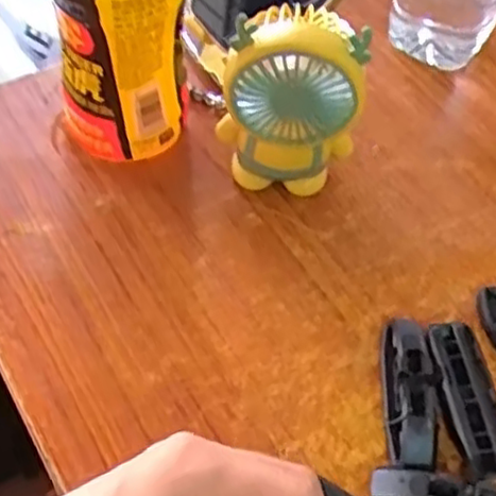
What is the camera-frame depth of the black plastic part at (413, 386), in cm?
33.5
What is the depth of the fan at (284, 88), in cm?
37.7
